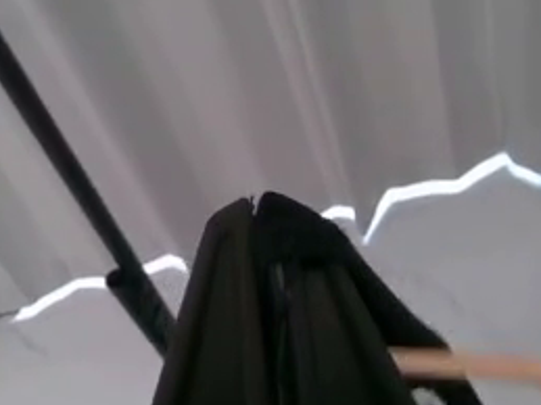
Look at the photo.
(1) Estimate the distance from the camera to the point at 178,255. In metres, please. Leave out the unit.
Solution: 1.61
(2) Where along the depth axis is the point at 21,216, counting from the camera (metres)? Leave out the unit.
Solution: 1.53
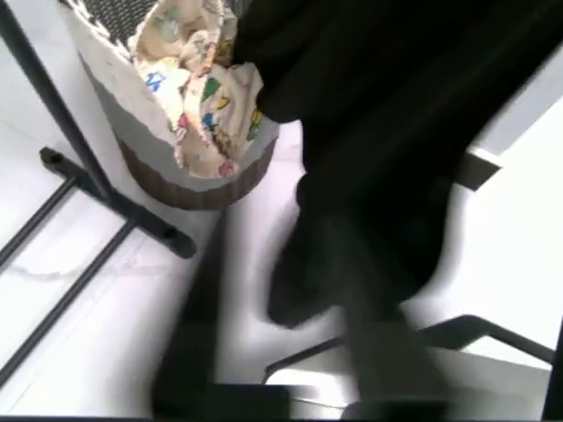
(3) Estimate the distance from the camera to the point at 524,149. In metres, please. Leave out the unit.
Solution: 0.92
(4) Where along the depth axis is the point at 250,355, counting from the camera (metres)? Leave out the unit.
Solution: 0.68
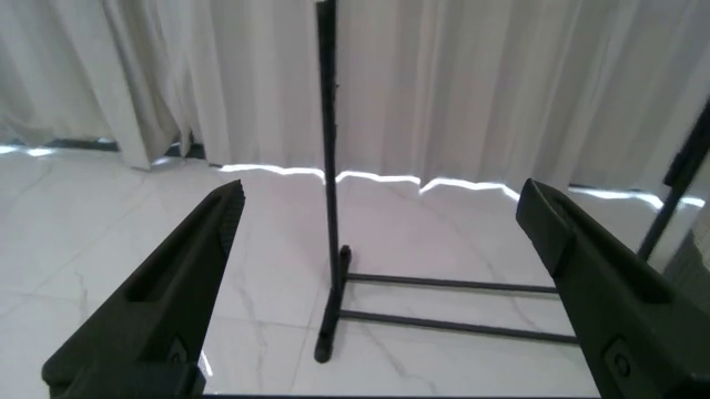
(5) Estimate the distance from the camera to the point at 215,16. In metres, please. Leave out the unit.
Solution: 1.30
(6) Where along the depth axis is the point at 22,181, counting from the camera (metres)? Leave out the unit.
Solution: 1.47
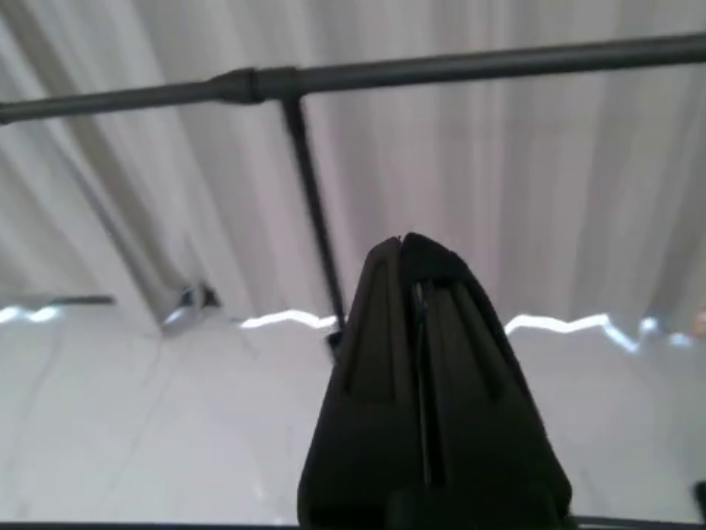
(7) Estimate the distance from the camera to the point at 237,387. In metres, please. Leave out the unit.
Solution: 1.56
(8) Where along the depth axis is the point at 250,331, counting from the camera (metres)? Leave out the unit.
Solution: 1.73
